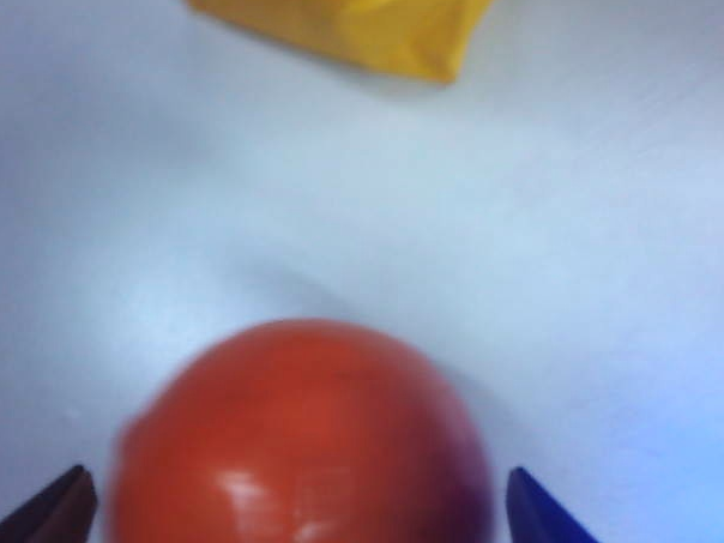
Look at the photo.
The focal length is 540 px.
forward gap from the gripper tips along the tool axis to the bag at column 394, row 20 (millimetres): 95
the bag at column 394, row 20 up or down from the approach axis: up
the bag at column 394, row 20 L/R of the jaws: right
